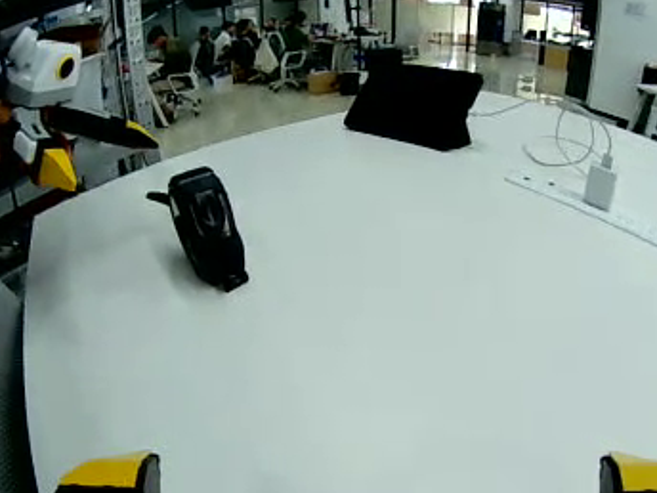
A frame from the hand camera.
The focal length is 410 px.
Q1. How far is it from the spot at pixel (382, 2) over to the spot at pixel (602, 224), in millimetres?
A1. 6187

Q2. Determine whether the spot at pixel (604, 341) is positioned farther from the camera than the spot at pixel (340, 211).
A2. No

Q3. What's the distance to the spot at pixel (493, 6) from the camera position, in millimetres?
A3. 4884

